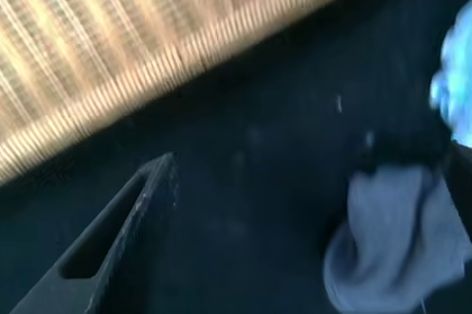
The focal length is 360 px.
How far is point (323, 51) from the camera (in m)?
0.245
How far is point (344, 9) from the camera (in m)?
0.242
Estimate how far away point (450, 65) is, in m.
0.233
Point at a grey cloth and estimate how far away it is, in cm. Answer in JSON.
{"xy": [399, 251], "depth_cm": 22.6}
